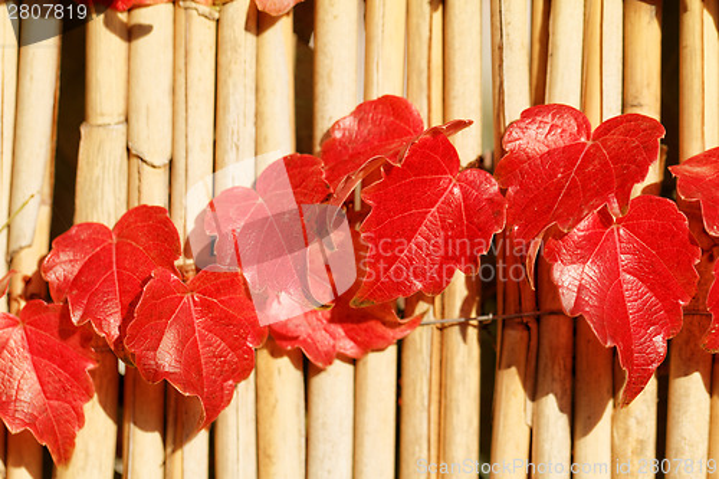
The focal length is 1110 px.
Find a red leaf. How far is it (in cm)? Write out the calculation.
Location: (629, 281)
Endpoints: (632, 200), (636, 396)
Span in the image = sqrt((636 - 632)^2 + (396 - 200)^2) = 196 px
Real span: about 8.0 cm
Depth = focal length * real span / span in the image = 1110 * 8.0 / 196 = 45.3 cm
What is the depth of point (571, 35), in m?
0.49
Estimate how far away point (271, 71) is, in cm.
49.8
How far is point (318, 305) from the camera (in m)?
0.48
